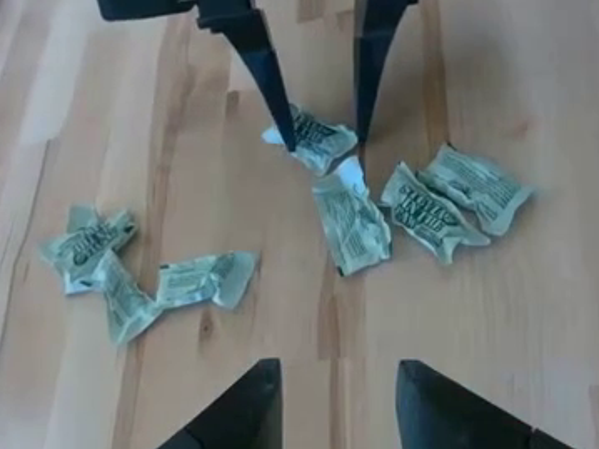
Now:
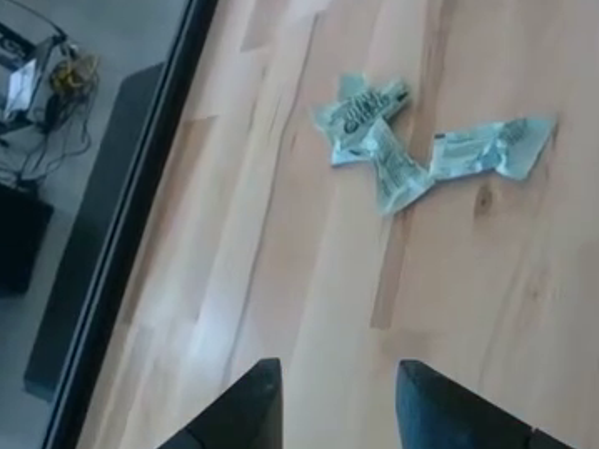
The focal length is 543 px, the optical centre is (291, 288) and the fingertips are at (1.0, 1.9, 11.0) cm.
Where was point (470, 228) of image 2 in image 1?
[196, 354]
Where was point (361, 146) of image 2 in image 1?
[91, 277]
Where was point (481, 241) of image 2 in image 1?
[205, 366]
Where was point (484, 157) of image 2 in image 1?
[202, 288]
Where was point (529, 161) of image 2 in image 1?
[239, 292]
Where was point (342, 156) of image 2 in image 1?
[74, 286]
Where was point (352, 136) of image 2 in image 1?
[82, 267]
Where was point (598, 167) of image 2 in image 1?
[292, 296]
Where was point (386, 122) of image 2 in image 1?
[115, 254]
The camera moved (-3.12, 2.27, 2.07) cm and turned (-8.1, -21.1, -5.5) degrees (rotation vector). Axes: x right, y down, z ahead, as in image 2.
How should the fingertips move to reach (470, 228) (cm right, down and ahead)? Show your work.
Same point in image 1: (196, 354)
Lens distortion: small
With the camera's turn undone = (196, 354) rotated by (8.1, 21.1, 5.5) degrees = (396, 277)
Disparity in x = 396 − 470 = -74 px
Pixels from centre = 396 − 291 = 105 px
Depth = (focal length × move right − pixels from centre × move ahead) / disparity = (543 × (-3.12) − 105 × 2.07) / (-74) = (-1694.16 − 217.35) / (-74) = -1911.51 / (-74) = 25.8 cm
Right of the camera = (x − centre x) × depth / focal length = (470 − 291) × 25.8 / 543 = 8.5 cm
Down from the camera = (y − centre y) × depth / focal length = (228 − 288) × 25.8 / 543 = -2.9 cm
Offset = (right, down, depth) − fingertips = (8.5, -2.9, 25.8) − (1.0, 1.9, 11.0) = (7.5, -4.8, 14.8) cm
Between the fingers? no
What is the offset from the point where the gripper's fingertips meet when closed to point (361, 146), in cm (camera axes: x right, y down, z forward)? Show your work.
Same point in image 1: (91, 277)
Lens distortion: small
With the camera's turn undone = (91, 277) rotated by (8.1, 21.1, 5.5) degrees = (304, 193)
Disparity in x = 304 − 361 = -57 px
Pixels from centre = 304 − 291 = 13 px
Depth = (focal length × move right − pixels from centre × move ahead) / disparity = (543 × (-3.12) − 13 × 2.07) / (-57) = (-1694.16 − 26.91) / (-57) = -1721.07 / (-57) = 30.2 cm
Right of the camera = (x − centre x) × depth / focal length = (361 − 291) × 30.2 / 543 = 3.9 cm
Down from the camera = (y − centre y) × depth / focal length = (146 − 288) × 30.2 / 543 = -7.9 cm
Offset = (right, down, depth) − fingertips = (3.9, -7.9, 30.2) − (1.0, 1.9, 11.0) = (2.9, -9.8, 19.2) cm
Between the fingers? no
